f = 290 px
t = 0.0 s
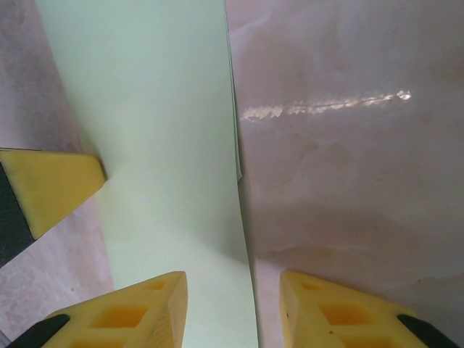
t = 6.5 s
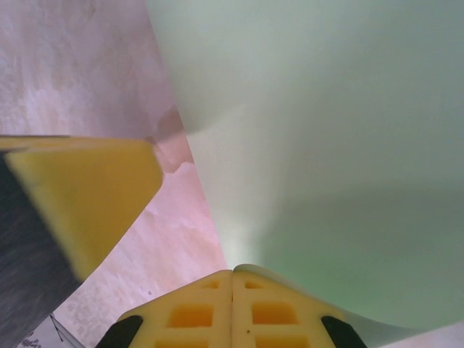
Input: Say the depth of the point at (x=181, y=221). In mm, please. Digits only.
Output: 146
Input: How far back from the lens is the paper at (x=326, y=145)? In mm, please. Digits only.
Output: 84
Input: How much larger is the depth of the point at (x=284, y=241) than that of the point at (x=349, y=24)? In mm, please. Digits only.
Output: 34
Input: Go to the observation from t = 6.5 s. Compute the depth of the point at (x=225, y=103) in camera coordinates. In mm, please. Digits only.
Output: 103
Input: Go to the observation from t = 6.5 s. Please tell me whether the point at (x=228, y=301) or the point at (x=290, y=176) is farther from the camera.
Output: point at (x=290, y=176)
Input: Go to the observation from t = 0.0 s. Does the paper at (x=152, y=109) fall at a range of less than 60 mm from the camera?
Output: No.
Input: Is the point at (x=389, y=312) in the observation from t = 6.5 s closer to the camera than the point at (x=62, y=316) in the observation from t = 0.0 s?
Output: No.
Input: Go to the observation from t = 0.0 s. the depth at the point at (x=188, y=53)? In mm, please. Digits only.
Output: 90
